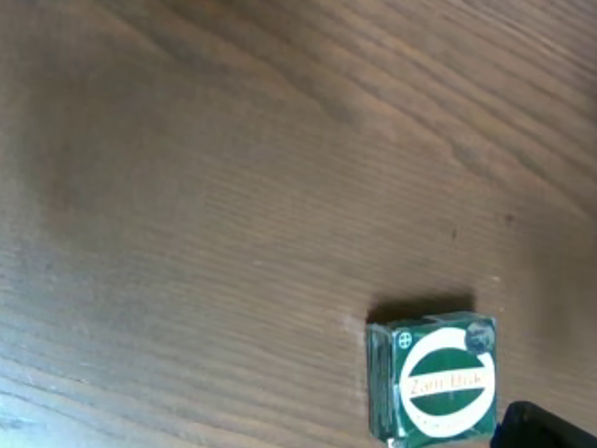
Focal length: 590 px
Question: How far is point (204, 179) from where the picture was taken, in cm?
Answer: It's about 27.9cm away.

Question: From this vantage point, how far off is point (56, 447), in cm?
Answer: The depth is 24.9cm.

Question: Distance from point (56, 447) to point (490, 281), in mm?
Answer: Straight line: 249mm.

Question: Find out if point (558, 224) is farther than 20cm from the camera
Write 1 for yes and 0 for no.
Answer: 1

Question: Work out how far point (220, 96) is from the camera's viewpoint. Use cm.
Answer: I'd say 28.3cm.

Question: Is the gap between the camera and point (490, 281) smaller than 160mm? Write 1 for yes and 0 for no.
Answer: 0

